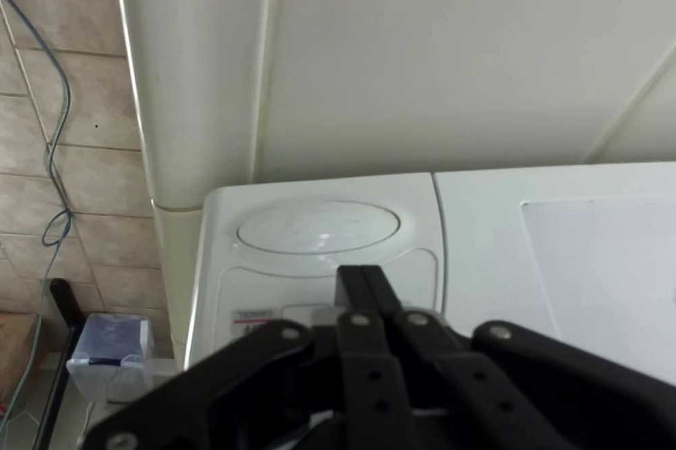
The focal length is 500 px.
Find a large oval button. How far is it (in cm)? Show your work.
Location: (318, 228)
Edges: (236, 228), (399, 228)
Size in the image = 399 - 236 = 163 px
Actual size ≈ 6.5 cm
Distance = focal length × actual size / size in the image = 500 × 6.5 / 163 = 19.9 cm
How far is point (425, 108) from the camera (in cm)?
20.9
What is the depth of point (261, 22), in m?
0.18
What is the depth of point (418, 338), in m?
0.12
